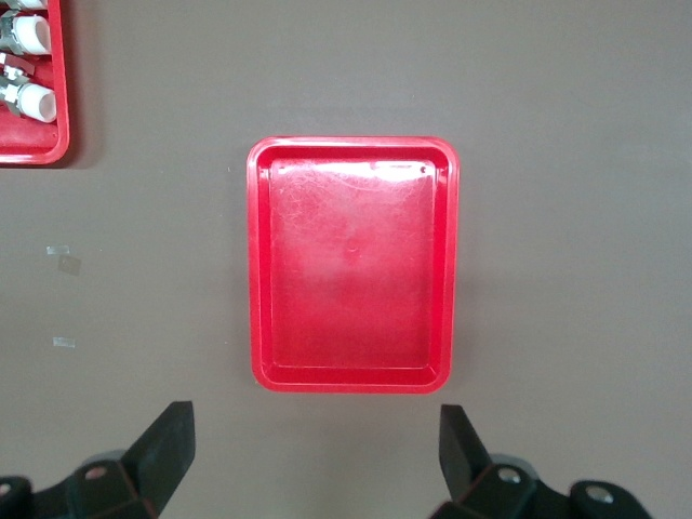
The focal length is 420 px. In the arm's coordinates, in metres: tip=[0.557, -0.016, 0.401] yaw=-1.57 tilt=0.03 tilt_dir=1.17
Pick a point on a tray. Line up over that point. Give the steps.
Tray: at (351, 265)
Where the gripper would land: (346, 274)
Error right in the picture ≈ 0.008 m
Error up in the picture ≈ 0.013 m
Picture right, in the arm's axes = (cos(yaw), sin(yaw)) = (cos(-1.57), sin(-1.57)) = (0.001, -1.000)
Picture up, in the arm's axes = (-sin(yaw), cos(yaw)) = (1.000, 0.001)
Move = error right * picture right + error up * picture up = 0.008 * (0.001, -1.000) + 0.013 * (1.000, 0.001) = (0.013, -0.008) m
Goal = tip + move = (0.557, -0.016) + (0.013, -0.008) = (0.570, -0.024) m
Length of the move = sqrt(0.013^2 + (-0.008)^2) = 0.015 m
Lined up before moving (within 0.02 m)? 0.015 < 0.02, so yes
